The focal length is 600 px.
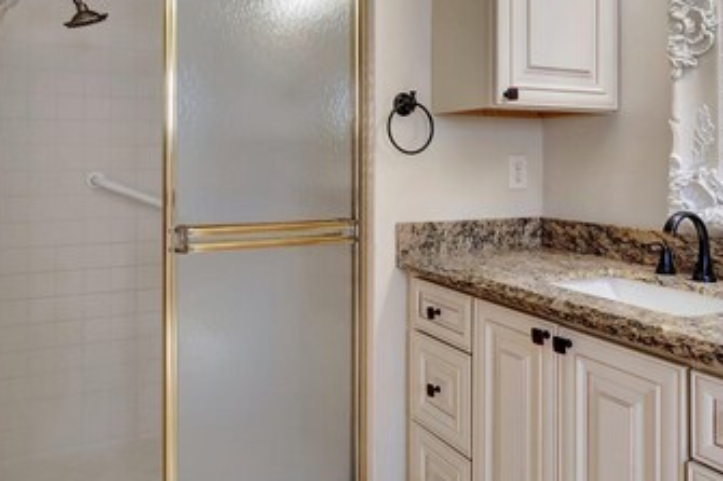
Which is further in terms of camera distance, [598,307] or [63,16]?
[63,16]

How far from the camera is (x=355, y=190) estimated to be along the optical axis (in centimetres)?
193

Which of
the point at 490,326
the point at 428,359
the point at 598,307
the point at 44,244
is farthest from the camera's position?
the point at 44,244

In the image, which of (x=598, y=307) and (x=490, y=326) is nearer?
(x=598, y=307)

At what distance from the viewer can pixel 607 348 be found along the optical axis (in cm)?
125

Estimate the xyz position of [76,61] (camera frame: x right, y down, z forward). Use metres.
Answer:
(-1.13, -0.72, 2.29)

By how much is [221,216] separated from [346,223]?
0.40 m

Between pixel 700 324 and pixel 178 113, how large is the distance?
1.37 meters

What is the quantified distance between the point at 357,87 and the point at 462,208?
1.78 feet

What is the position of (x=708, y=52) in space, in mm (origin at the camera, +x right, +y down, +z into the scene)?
(928, -507, 1560)

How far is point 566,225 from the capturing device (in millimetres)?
2050

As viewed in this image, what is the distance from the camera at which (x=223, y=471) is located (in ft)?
6.22

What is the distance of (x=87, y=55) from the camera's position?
90.3 inches

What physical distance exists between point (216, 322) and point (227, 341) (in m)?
0.07

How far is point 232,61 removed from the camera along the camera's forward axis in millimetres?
1715

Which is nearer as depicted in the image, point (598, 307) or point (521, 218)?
point (598, 307)

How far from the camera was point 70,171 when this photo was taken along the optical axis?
2305 mm

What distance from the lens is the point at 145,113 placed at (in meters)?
2.23

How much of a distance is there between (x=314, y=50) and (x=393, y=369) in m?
1.05

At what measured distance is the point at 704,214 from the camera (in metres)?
1.61

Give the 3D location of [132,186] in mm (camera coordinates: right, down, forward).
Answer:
(-916, -226, 2376)

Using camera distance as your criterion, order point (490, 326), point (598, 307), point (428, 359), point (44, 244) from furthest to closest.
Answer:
point (44, 244) > point (428, 359) > point (490, 326) > point (598, 307)

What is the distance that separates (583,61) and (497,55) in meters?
0.31
